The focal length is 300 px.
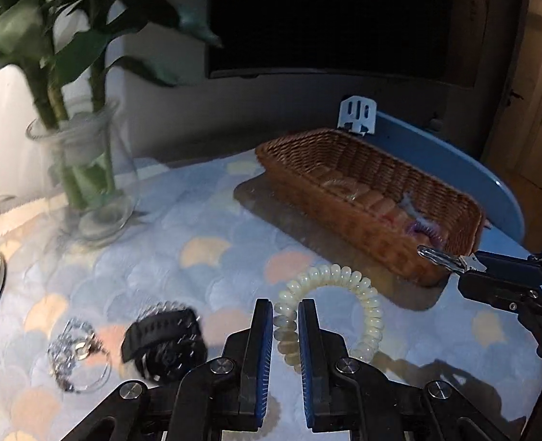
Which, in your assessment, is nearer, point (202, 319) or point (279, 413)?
point (279, 413)

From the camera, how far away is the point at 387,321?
263mm

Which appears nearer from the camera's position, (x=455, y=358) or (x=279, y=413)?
(x=279, y=413)

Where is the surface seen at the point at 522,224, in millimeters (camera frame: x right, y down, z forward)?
(426, 2, 370)

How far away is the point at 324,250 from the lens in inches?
13.27

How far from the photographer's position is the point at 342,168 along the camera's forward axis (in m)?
0.47

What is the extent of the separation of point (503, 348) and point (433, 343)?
0.10 m

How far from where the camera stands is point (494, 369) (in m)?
0.21

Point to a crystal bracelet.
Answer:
(78, 352)

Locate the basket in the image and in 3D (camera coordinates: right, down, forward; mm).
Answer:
(294, 172), at (27, -55, 335)

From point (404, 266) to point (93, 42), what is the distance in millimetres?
365

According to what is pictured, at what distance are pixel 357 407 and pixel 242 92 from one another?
510 mm

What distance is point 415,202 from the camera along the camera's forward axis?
40.2 cm

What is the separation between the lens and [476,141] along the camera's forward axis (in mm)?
1317

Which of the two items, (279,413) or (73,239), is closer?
(279,413)

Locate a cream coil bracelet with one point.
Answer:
(341,287)

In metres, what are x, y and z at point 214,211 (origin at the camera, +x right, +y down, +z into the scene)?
(-0.074, -0.012, 0.381)

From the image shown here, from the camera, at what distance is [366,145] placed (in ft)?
1.47

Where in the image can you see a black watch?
(164, 343)

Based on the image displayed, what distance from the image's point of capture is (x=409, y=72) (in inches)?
21.70

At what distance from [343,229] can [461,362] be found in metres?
0.20
